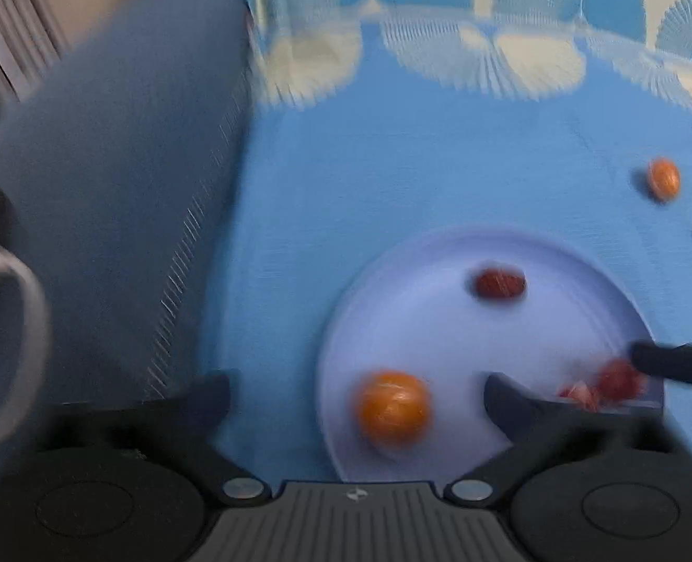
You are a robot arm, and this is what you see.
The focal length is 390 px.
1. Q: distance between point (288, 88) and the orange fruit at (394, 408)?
Approximately 14.7 inches.
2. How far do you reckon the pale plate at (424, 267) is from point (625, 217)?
Approximately 7.5 inches.
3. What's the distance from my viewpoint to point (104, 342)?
Approximately 6.2 inches.
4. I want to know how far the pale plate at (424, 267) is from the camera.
Approximately 9.4 inches.
